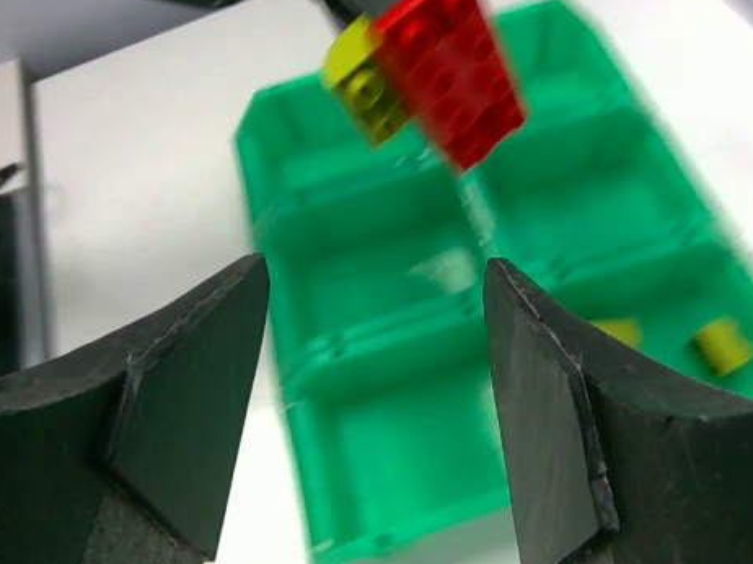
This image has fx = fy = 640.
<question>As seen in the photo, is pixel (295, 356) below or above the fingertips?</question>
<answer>Below.</answer>
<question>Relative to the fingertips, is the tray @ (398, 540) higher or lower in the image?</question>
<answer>Lower.</answer>
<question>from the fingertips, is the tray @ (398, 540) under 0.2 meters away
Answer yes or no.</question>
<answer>No.</answer>
